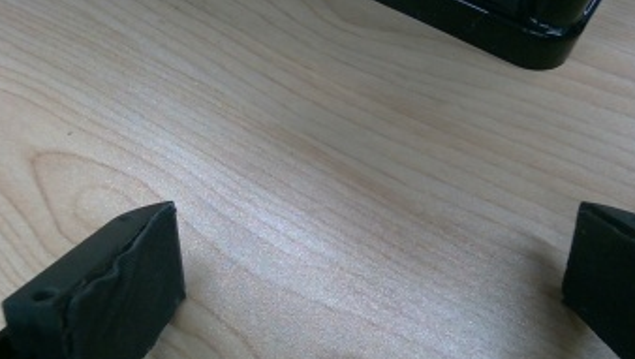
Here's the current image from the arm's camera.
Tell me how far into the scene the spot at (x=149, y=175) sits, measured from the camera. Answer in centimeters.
~11.3 centimeters
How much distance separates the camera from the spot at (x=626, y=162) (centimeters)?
~10.8 centimeters
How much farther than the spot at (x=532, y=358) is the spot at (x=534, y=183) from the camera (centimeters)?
~2.1 centimeters
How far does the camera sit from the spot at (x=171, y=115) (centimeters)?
~12.3 centimeters
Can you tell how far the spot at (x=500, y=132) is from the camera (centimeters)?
~11.5 centimeters
